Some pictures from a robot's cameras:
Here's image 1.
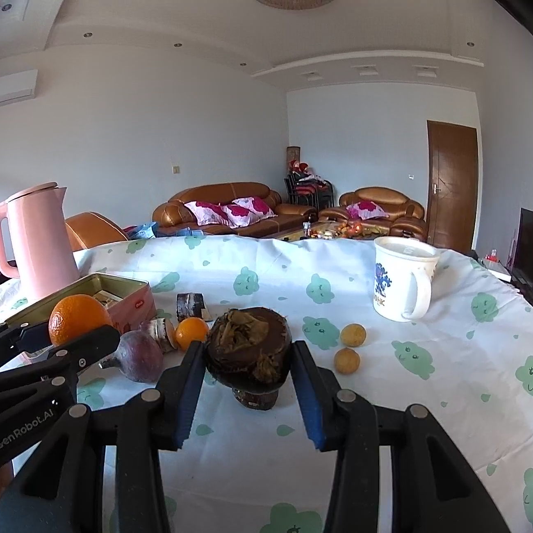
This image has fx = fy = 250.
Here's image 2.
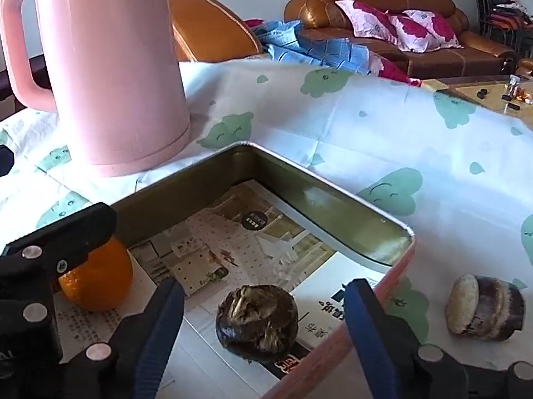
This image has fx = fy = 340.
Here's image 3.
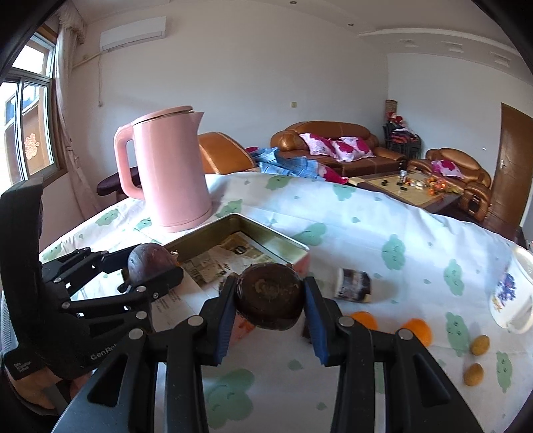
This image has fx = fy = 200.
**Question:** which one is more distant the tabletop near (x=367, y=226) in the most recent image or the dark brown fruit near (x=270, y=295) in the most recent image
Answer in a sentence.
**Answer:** It's the tabletop.

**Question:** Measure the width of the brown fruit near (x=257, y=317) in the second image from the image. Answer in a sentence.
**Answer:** I'd put it at 4.2 cm.

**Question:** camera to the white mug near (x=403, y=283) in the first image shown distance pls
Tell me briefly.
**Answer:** 27.0 cm from the camera.

